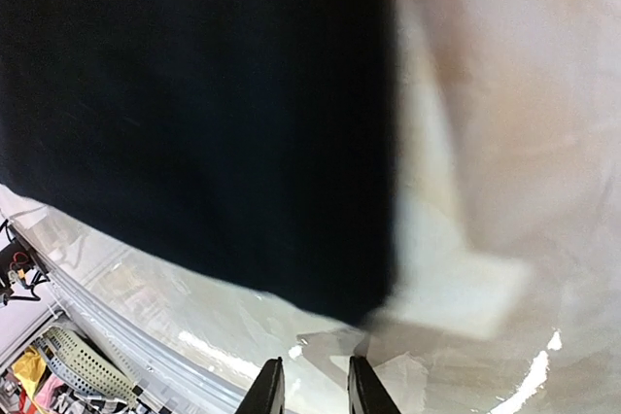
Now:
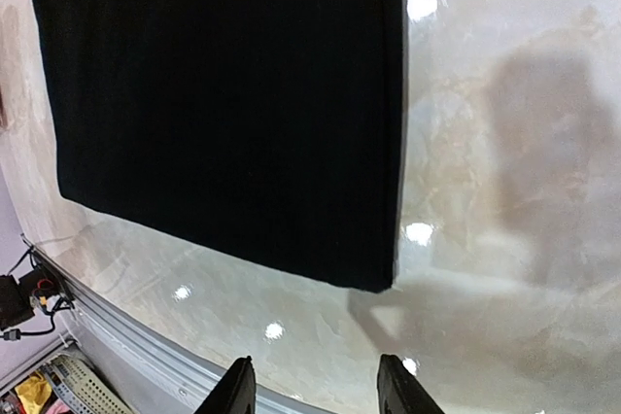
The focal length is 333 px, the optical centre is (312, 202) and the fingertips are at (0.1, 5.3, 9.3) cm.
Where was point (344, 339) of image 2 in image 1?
[279, 340]
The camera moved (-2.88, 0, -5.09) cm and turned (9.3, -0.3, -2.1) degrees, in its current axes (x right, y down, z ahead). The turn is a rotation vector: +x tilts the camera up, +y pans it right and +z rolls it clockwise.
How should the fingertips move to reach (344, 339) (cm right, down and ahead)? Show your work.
In image 1: (279, 340)
Lens distortion: small
With the camera's turn undone = (279, 340) rotated by (-9.3, 0.3, 2.1) degrees = (271, 407)
Shift in x = 271 - 344 = -73 px
Pixels from centre = 271 - 312 = -41 px
Depth = (focal length * move right - pixels from centre * move ahead) / shift = (333 * (-2.88) - (-41) * (-5.09)) / (-73) = (-959.04 - 208.69) / (-73) = -1167.73 / (-73) = 16.0 cm
Right of the camera ~ 1.6 cm
Down from the camera ~ 7.0 cm
From the fingertips = (right, down, depth) - fingertips = (1.6, 7.0, 16.0) - (0.1, 5.3, 9.3) = (1.5, 1.7, 6.7) cm
Would the fingertips close on that exact spot? no
